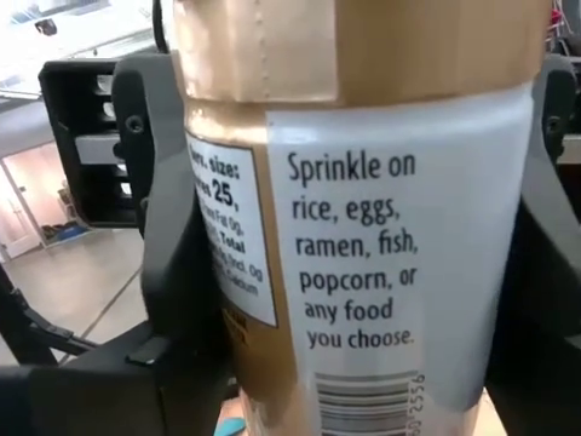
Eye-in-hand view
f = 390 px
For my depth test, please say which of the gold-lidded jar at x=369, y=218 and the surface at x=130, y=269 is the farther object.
The surface at x=130, y=269.

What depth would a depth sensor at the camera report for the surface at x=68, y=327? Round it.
3.4m.

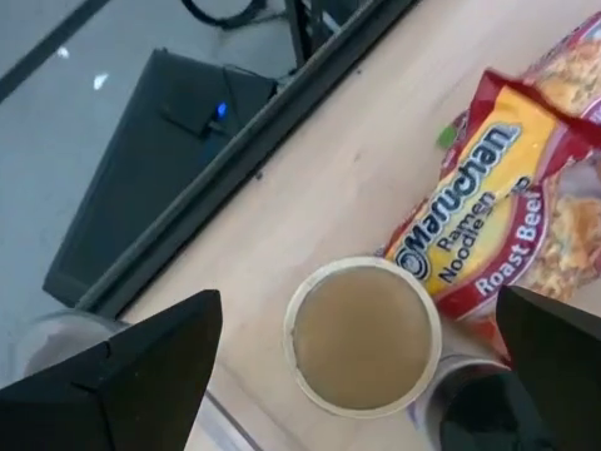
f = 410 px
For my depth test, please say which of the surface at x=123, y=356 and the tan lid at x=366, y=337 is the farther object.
The tan lid at x=366, y=337.

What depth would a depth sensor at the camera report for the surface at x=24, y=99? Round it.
1.3m.

